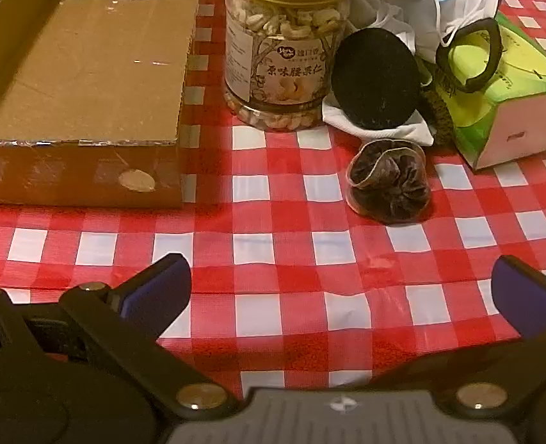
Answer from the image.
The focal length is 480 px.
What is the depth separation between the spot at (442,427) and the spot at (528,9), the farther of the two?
~50.3 centimeters
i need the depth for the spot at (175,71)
~43.4 centimeters
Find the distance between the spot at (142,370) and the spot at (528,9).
~69.7 centimeters
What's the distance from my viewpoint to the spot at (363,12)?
~36.6 centimeters
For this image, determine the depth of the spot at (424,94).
~37.6 centimeters
